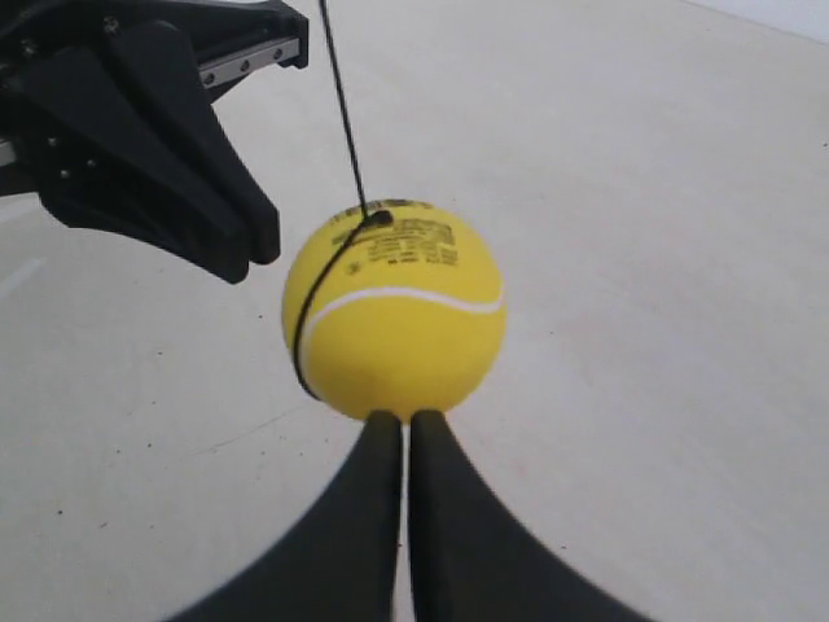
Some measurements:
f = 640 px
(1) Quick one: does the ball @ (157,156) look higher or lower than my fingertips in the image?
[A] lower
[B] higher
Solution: B
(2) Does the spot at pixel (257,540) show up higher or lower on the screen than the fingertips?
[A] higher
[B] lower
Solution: B
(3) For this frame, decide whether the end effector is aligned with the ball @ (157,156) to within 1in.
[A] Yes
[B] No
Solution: B
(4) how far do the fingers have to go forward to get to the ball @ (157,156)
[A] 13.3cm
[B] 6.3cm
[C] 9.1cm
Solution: B
